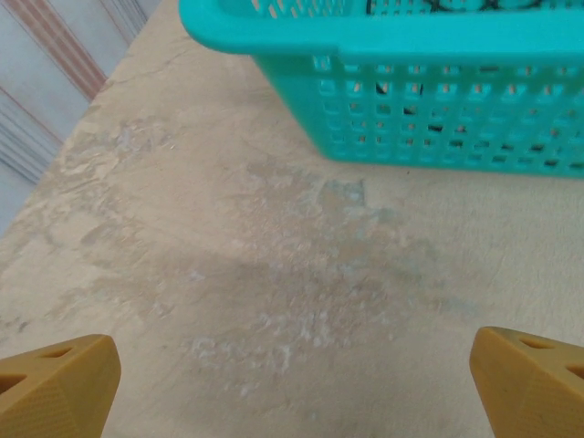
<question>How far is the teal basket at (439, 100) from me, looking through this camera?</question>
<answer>~0.129 m.</answer>
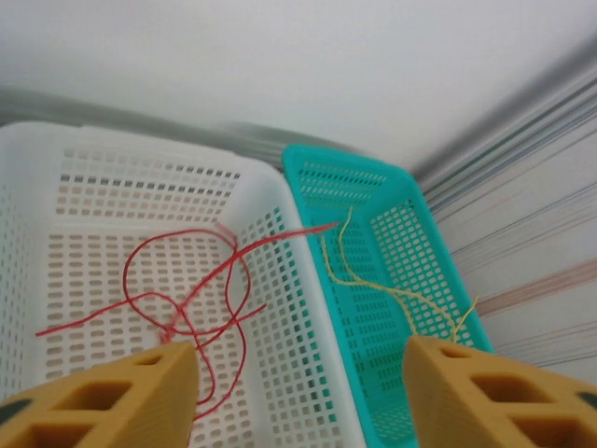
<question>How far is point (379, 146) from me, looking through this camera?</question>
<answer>~0.688 m.</answer>
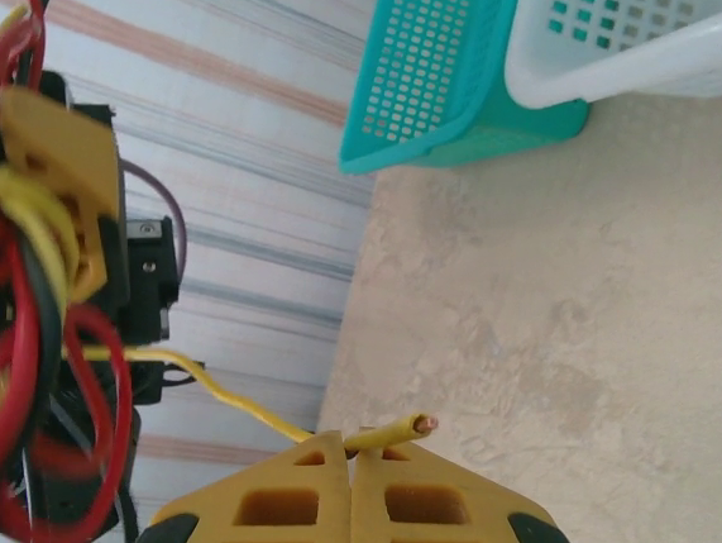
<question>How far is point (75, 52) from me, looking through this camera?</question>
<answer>~0.615 m.</answer>
